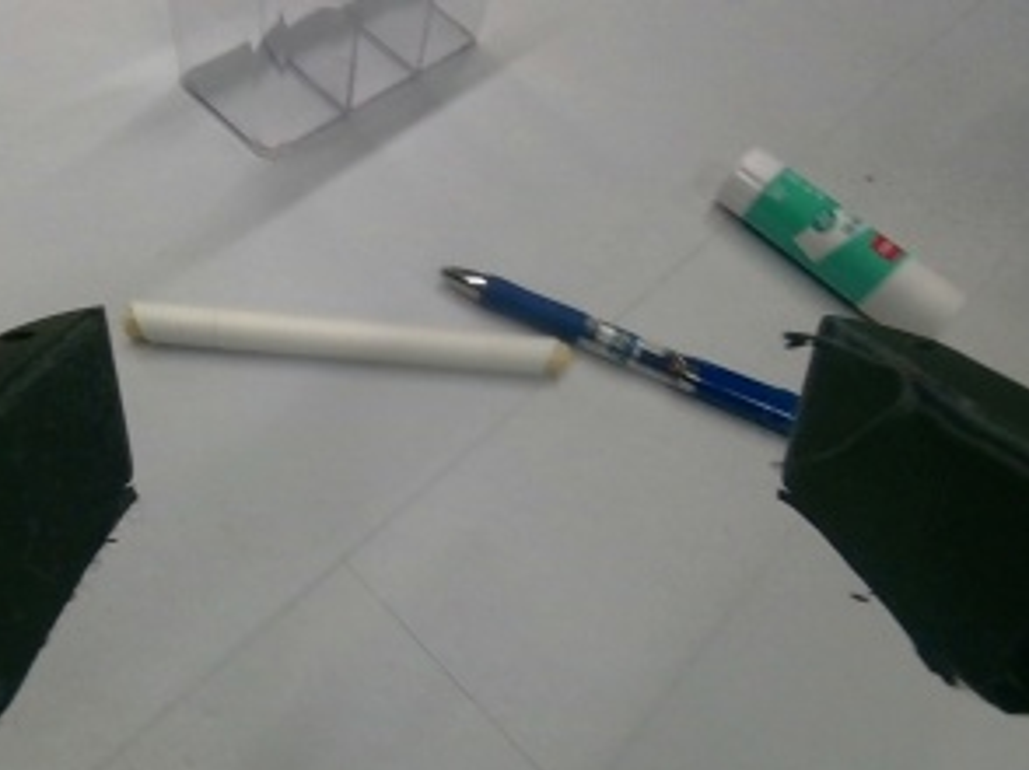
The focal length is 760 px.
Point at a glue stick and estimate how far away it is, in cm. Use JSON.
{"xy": [855, 260], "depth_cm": 28.4}
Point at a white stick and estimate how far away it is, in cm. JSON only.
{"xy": [166, 323], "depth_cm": 24.3}
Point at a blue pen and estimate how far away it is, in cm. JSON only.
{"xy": [733, 393], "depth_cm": 26.2}
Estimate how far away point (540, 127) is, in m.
0.324
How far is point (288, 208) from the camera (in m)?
0.285
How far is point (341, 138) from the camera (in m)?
0.306
